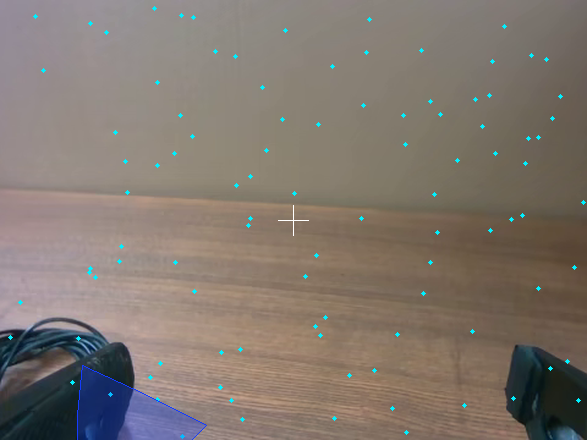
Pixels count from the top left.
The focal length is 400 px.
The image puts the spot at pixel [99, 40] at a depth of 60.9 centimetres.
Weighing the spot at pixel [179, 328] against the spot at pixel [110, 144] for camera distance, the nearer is the spot at pixel [179, 328].
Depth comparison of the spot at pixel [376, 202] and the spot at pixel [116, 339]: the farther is the spot at pixel [376, 202].
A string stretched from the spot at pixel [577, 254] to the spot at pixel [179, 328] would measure 48.6 centimetres.
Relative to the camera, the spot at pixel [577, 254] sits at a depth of 47.9 centimetres.
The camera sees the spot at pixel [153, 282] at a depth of 46.0 centimetres.
